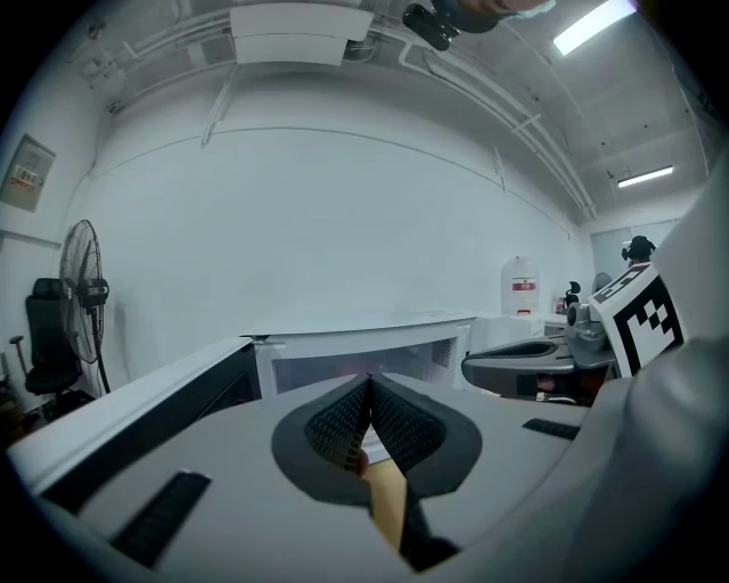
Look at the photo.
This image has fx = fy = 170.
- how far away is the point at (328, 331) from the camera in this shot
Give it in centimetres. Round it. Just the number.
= 18
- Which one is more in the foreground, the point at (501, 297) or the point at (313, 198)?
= point at (313, 198)
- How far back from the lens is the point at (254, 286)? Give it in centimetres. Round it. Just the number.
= 75
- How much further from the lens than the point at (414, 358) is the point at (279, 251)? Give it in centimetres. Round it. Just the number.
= 41
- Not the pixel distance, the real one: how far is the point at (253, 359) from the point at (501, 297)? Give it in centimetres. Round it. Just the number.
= 166
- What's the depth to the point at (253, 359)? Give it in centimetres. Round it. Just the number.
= 14
